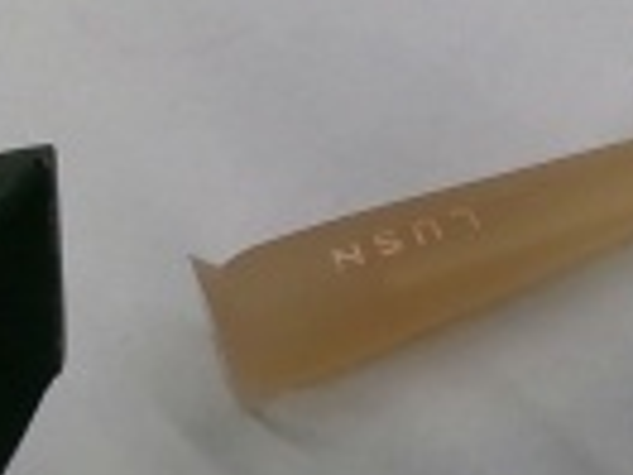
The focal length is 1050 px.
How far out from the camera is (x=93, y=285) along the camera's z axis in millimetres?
147

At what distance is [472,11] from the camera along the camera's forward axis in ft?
0.553

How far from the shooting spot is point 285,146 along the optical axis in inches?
6.18

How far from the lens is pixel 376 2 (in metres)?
0.171

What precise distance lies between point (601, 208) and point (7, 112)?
92 millimetres

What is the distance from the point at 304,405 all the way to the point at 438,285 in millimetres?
23

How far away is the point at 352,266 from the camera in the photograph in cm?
12.8

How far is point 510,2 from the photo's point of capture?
16.9 cm

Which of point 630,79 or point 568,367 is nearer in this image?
point 568,367

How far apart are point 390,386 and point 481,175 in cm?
3.5

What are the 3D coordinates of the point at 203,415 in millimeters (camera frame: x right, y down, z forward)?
(-14, 22, 135)

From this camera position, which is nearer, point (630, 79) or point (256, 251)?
point (256, 251)

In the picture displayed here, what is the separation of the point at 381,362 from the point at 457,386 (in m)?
0.010

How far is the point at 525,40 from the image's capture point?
164 millimetres

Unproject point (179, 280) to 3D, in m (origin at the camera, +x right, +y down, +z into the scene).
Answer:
(-0.019, 0.006, 0.146)

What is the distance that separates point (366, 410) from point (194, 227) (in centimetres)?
3.7

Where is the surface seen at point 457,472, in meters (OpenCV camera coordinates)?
(0.017, 0.028, 0.129)

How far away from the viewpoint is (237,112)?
16.1cm

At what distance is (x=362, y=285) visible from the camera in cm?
12.8
